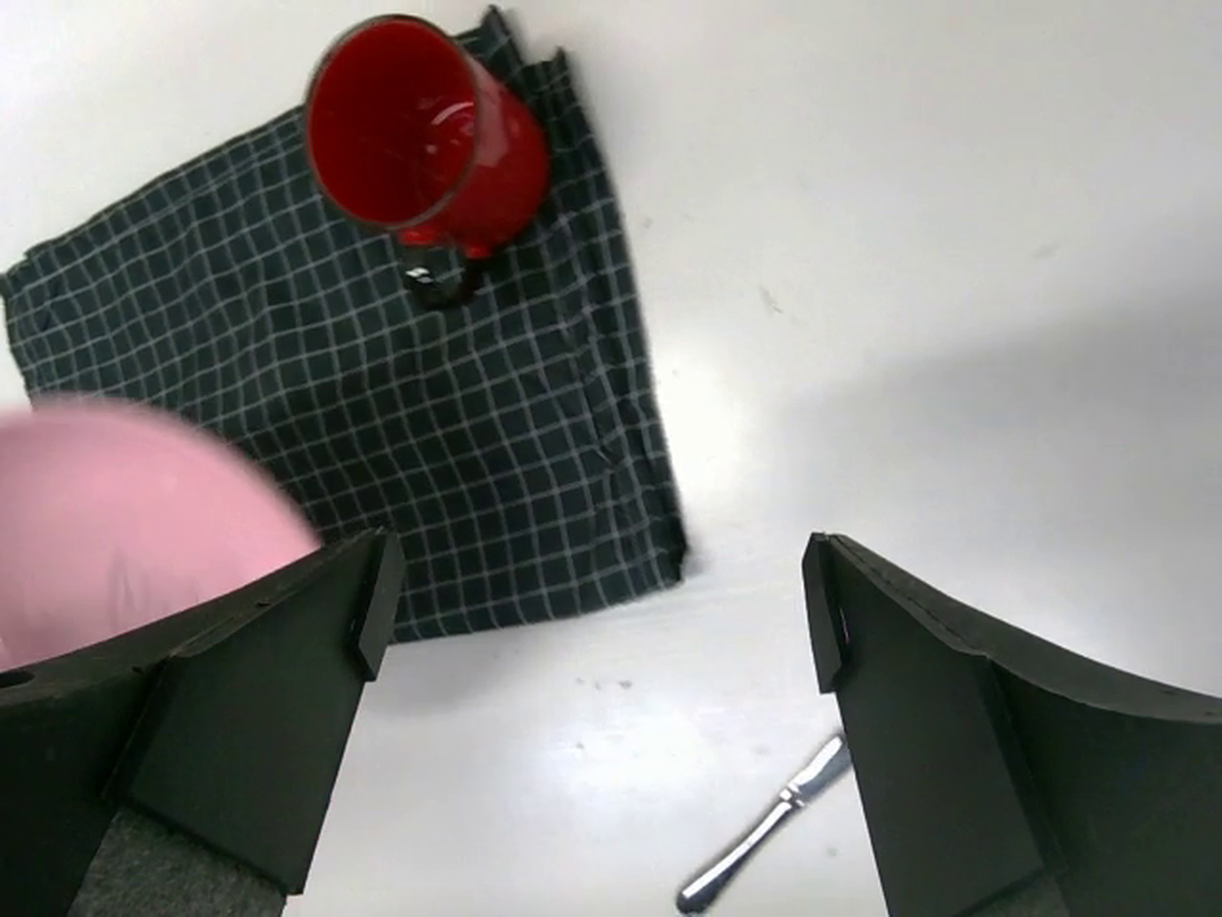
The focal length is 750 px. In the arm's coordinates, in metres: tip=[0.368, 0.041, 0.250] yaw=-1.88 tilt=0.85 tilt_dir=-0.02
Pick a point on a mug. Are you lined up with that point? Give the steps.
Mug: pixel (422, 148)
Where the gripper would land if lowered straight down: (763, 460)
Error right in the image: about -0.179 m
Error up in the image: about 0.161 m
Image right, in the arm's axes = (cos(yaw), sin(yaw)) = (cos(-1.88), sin(-1.88)) = (-0.304, -0.953)
Image up, in the arm's axes = (-sin(yaw), cos(yaw)) = (0.953, -0.304)
Move = error right * image right + error up * image up = -0.179 * (-0.304, -0.953) + 0.161 * (0.953, -0.304) = (0.208, 0.122) m
Goal = tip + move = (0.368, 0.041) + (0.208, 0.122) = (0.576, 0.163) m
Length of the move = sqrt(0.208^2 + 0.122^2) = 0.241 m
Lined up (within 0.02 m)? 0.241 >= 0.02, so no
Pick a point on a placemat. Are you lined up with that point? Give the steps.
Placemat: pixel (489, 430)
Where the gripper would land if lowered straight down: (763, 460)
Error right in the image: about -0.142 m
Error up in the image: about 0.012 m
Image right, in the arm's axes = (cos(yaw), sin(yaw)) = (cos(-1.88), sin(-1.88)) = (-0.304, -0.953)
Image up, in the arm's axes = (-sin(yaw), cos(yaw)) = (0.953, -0.304)
Move = error right * image right + error up * image up = -0.142 * (-0.304, -0.953) + 0.012 * (0.953, -0.304) = (0.055, 0.132) m
Goal = tip + move = (0.368, 0.041) + (0.055, 0.132) = (0.423, 0.173) m
Length of the move = sqrt(0.055^2 + 0.132^2) = 0.143 m
Lined up (within 0.02 m)? 0.143 >= 0.02, so no
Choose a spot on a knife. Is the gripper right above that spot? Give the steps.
Knife: pixel (829, 765)
Where the gripper would land if lowered straight down: (763, 460)
Error right in the image: about 0.036 m
Error up in the image: about -0.152 m
Image right, in the arm's axes = (cos(yaw), sin(yaw)) = (cos(-1.88), sin(-1.88)) = (-0.304, -0.953)
Image up, in the arm's axes = (-sin(yaw), cos(yaw)) = (0.953, -0.304)
Move = error right * image right + error up * image up = 0.036 * (-0.304, -0.953) + (-0.152) * (0.953, -0.304) = (-0.156, 0.012) m
Goal = tip + move = (0.368, 0.041) + (-0.156, 0.012) = (0.212, 0.053) m
Length of the move = sqrt((-0.156)^2 + 0.012^2) = 0.156 m
Lined up (within 0.02 m)? 0.156 >= 0.02, so no
